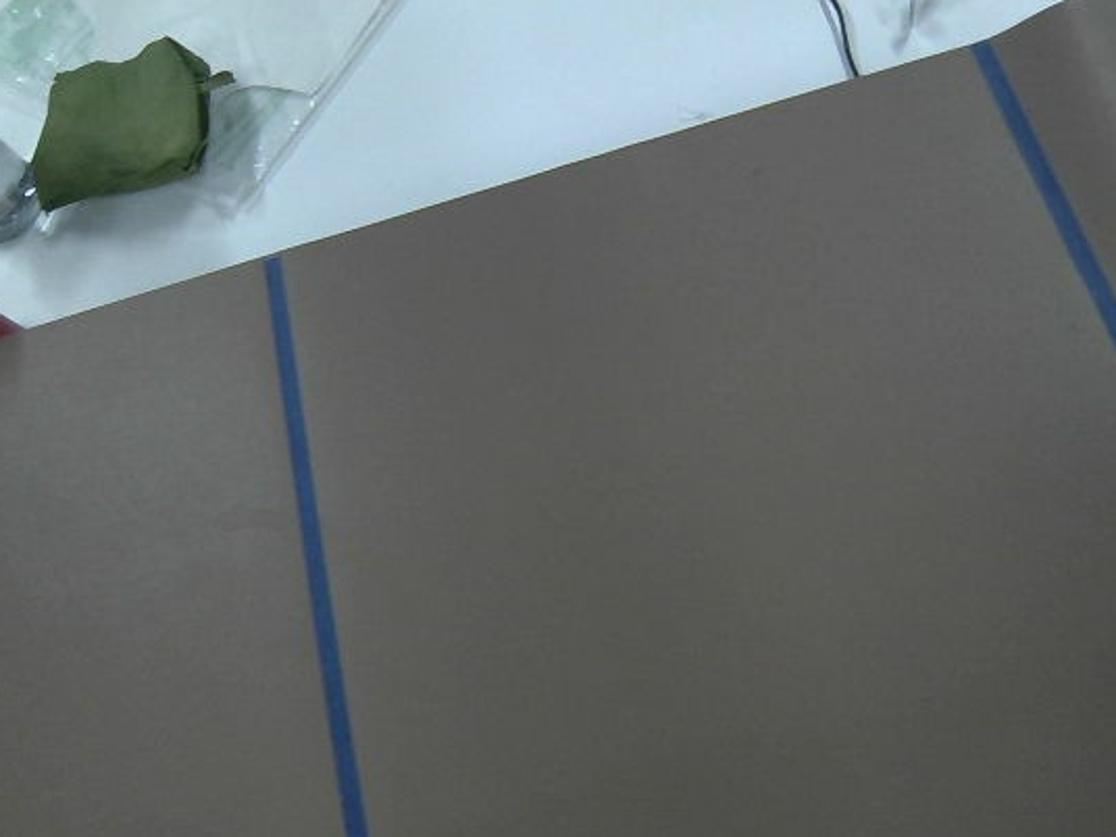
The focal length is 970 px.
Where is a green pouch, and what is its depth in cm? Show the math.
Pixel: (128, 121)
Edges: (37, 153), (207, 96)
Apparent size = √((207 − 37)² + (153 − 96)²) = 179 px
Actual size ≈ 10.8 cm
Distance from the camera = focal length × actual size / apparent size = 970 × 10.8 / 179 = 58.5 cm
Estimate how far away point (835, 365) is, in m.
0.440
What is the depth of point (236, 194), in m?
0.590
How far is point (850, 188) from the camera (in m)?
0.466
